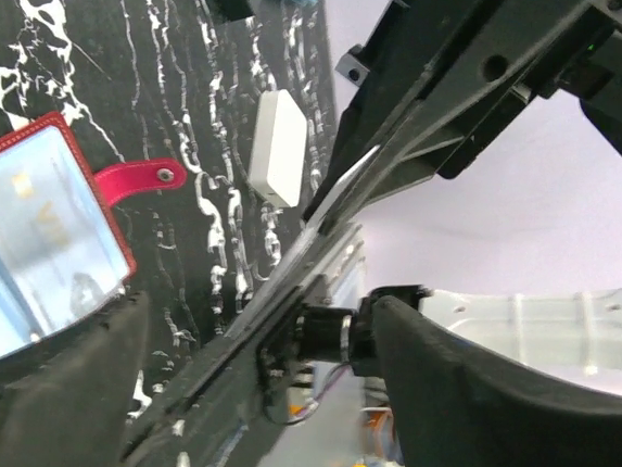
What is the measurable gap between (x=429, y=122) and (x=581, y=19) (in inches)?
2.61

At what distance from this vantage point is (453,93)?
0.170m

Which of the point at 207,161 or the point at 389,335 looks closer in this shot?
the point at 389,335

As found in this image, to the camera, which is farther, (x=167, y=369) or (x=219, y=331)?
(x=219, y=331)

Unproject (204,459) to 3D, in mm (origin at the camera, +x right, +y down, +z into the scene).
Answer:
(-87, 184, 368)

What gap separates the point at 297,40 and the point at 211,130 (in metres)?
0.241

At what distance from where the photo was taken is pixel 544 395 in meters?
0.072

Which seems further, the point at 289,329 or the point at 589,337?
the point at 289,329

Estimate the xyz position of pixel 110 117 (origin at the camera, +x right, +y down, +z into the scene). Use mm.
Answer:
(-122, -70, 275)

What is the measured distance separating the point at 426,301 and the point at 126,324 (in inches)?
15.75

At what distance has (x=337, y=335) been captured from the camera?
0.501 meters

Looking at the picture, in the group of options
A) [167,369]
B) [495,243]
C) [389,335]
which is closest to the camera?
[389,335]

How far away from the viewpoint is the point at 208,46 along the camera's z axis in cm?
38.2

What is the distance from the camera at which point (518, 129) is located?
657mm

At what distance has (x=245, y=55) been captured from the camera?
0.442 metres

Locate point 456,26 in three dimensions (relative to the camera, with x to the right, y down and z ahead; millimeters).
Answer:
(49, -70, 167)

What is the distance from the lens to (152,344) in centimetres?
30.7

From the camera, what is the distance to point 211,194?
1.248 feet

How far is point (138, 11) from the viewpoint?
301 millimetres

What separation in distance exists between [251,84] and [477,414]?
0.419m

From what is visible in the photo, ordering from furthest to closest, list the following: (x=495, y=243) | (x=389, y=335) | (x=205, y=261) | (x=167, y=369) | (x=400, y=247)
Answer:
(x=400, y=247), (x=495, y=243), (x=205, y=261), (x=167, y=369), (x=389, y=335)

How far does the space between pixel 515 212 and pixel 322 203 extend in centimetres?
59.6

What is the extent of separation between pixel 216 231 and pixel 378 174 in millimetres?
238
